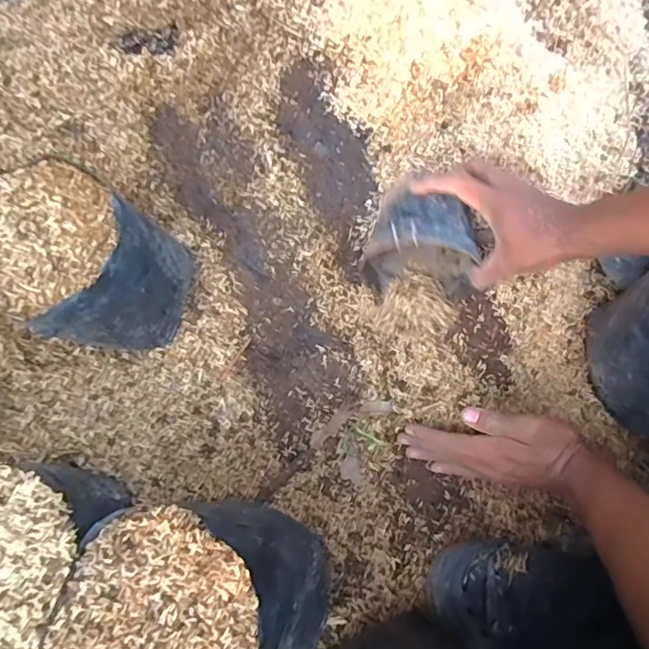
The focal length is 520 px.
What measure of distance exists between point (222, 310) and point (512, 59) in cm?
43.5

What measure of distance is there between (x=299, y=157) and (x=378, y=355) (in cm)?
28.1

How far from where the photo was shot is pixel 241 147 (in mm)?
697

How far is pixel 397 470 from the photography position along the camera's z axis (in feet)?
1.831

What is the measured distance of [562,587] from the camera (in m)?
0.434

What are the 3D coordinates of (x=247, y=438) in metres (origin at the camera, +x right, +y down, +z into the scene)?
(-0.085, 0.128, 0.584)

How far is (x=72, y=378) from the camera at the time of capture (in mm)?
585

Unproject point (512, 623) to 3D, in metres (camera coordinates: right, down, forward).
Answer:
(0.169, 0.269, 0.441)

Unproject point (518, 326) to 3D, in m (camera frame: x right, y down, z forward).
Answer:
(0.223, 0.003, 0.578)

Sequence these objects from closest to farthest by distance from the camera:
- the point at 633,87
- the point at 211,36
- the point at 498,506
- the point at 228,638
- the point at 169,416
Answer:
the point at 228,638, the point at 498,506, the point at 169,416, the point at 633,87, the point at 211,36

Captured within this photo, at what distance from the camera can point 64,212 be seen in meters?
0.486

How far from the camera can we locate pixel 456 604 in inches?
17.92

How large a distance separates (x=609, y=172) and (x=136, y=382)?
0.606 m

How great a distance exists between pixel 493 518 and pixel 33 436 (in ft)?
1.528

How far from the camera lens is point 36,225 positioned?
48.6 cm

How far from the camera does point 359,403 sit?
0.578 m

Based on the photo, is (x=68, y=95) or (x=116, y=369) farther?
(x=68, y=95)

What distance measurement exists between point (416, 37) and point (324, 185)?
8.13 inches

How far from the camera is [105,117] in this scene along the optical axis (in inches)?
27.35

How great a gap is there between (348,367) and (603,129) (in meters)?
0.421

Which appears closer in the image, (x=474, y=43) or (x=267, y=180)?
(x=474, y=43)

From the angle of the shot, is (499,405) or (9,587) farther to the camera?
(499,405)

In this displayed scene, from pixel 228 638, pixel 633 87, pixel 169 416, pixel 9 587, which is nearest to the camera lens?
pixel 228 638
